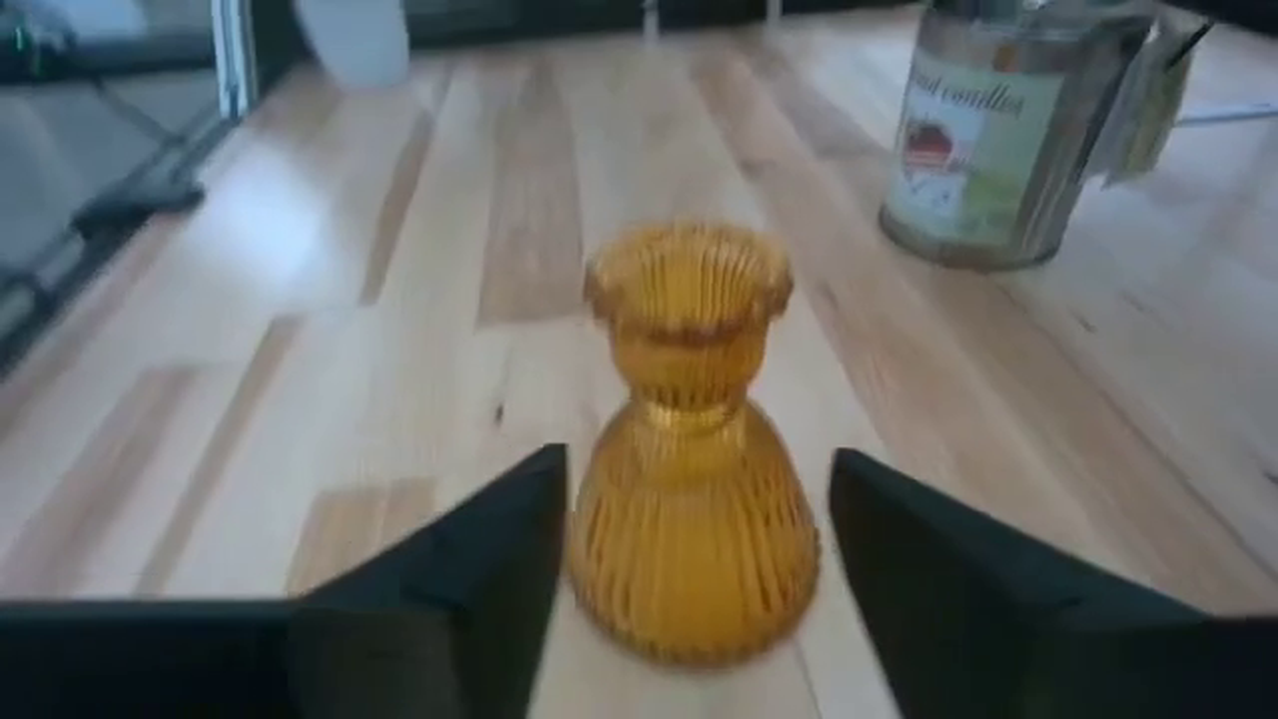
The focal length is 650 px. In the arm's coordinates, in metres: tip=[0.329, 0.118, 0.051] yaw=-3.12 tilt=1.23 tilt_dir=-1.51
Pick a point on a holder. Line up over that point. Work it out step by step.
Holder: pixel (689, 470)
Where the gripper would land: (711, 619)
Gap right in the picture ≈ -0.003 m
Gap up in the picture ≈ 0.014 m
Picture right, in the arm's axes = (cos(yaw), sin(yaw)) = (cos(-3.12), sin(-3.12)) = (-1.000, -0.022)
Picture up, in the arm's axes = (-sin(yaw), cos(yaw)) = (0.022, -1.000)
Move = gap right * picture right + gap up * picture up = -0.003 * (-1.000, -0.022) + 0.014 * (0.022, -1.000) = (0.003, -0.014) m
Goal = tip + move = (0.329, 0.118) + (0.003, -0.014) = (0.332, 0.104) m
Distance to move = sqrt(0.003^2 + (-0.014)^2) = 0.014 m
Lined up to begin with (within 0.02 m)? 0.014 < 0.02, so yes
